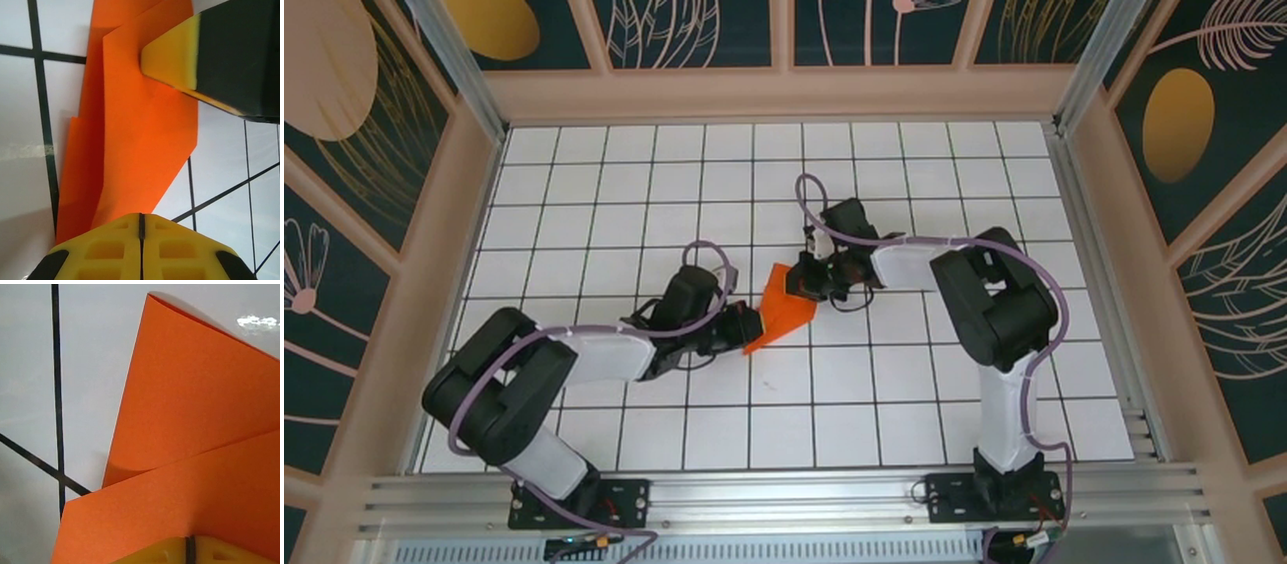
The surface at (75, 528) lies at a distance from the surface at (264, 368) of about 8.8 cm.
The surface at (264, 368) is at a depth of 7.0 cm.
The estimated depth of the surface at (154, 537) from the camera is 10.3 cm.
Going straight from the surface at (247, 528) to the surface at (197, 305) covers 4.8 cm.
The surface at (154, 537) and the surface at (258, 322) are 6.2 cm apart.
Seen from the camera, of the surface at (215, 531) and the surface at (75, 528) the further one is the surface at (75, 528).
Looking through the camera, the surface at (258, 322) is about 7.0 cm away.
